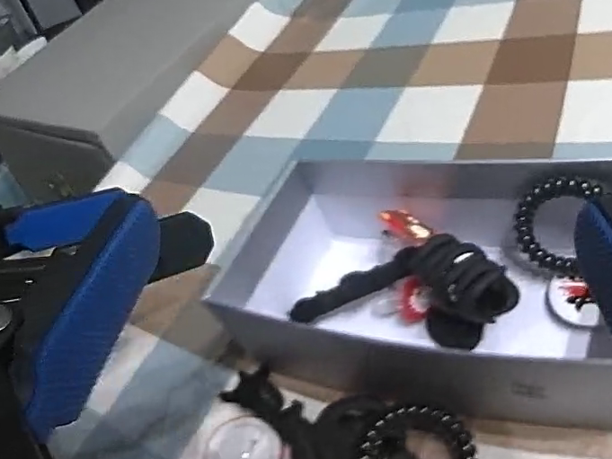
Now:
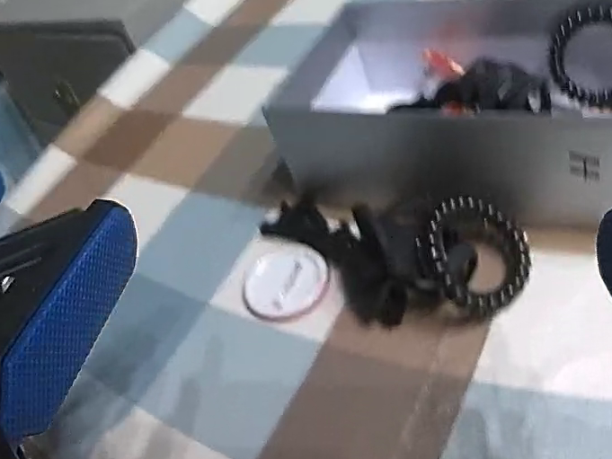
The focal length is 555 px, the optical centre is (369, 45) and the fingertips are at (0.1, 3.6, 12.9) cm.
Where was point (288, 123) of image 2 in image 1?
[232, 317]
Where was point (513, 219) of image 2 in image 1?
[461, 419]
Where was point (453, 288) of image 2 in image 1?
out of view
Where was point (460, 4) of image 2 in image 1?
[419, 167]
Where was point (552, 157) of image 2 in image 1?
[494, 380]
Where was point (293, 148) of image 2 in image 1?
[242, 333]
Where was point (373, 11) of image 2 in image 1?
[328, 169]
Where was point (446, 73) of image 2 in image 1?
[406, 239]
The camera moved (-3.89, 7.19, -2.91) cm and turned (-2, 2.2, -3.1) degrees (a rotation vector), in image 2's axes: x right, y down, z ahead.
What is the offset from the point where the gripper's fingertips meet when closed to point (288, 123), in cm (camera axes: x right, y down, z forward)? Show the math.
Match in image 1: (232, 317)
Lens distortion: too large to triangulate
Estimated depth ~ 24.4 cm
Right of the camera = (x - centre x) * depth / focal length = (288 - 369) * 24.4 / 555 = -3.6 cm
Down from the camera = (y - centre y) * depth / focal length = (123 - 45) * 24.4 / 555 = 3.4 cm
Offset = (right, down, depth) - fingertips = (-3.6, 3.4, 24.4) - (0.1, 3.6, 12.9) = (-3.7, -0.2, 11.5) cm
If I closed now, would that point be between the fingertips? no
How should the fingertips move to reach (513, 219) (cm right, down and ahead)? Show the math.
Match in image 1: (461, 419)
Lens distortion: too large to triangulate
Estimated depth ~ 22.5 cm
Right of the camera ~ 6.2 cm
Down from the camera ~ 7.5 cm
Offset = (right, down, depth) - fingertips = (6.2, 7.5, 22.5) - (0.1, 3.6, 12.9) = (6.1, 3.9, 9.6) cm
If I closed now, would that point be between the fingertips? no
